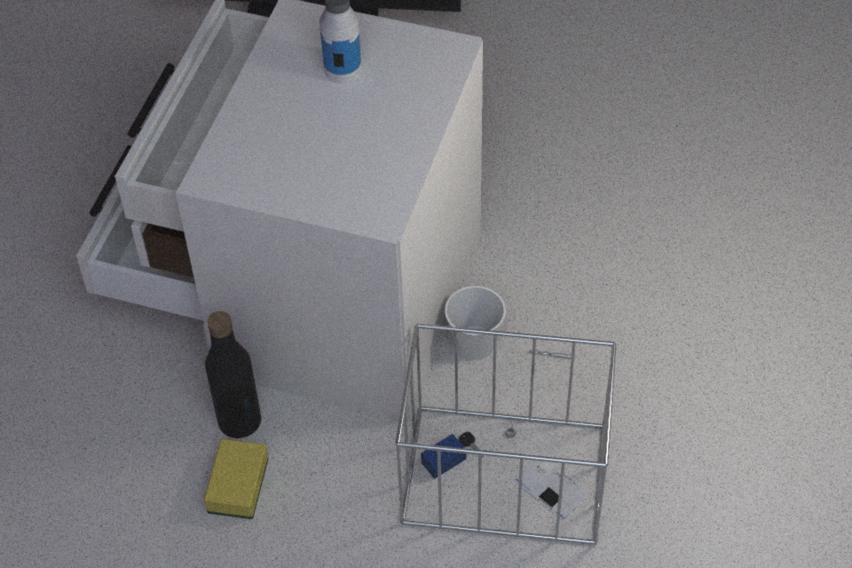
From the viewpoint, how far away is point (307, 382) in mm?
2188

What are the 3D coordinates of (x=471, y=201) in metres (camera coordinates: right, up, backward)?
(0.065, 0.117, -2.272)

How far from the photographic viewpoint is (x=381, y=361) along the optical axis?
2090mm

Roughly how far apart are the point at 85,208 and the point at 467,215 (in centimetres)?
60.4

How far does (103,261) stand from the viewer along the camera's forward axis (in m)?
2.184

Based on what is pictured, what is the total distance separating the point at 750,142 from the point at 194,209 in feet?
3.167

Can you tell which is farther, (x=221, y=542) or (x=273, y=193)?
(x=221, y=542)

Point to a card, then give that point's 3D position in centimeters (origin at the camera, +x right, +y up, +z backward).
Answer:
(547, 488), at (16.1, -27.1, -212.4)

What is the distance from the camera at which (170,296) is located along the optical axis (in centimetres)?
215.3

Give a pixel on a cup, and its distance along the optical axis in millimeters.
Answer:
[476, 315], 2269 millimeters

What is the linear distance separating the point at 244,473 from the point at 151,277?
0.949ft

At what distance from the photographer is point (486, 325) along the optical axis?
2.275m

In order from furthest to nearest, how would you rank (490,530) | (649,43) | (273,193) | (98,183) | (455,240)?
(649,43), (98,183), (455,240), (490,530), (273,193)

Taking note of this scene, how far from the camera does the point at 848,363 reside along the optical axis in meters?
2.237

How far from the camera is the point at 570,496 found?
211.6 cm

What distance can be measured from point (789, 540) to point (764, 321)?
1.148ft

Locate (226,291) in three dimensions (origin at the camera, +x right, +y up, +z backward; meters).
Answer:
(-0.258, -0.010, -2.072)

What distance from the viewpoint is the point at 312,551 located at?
207.4 cm

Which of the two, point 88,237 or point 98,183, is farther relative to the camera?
point 98,183
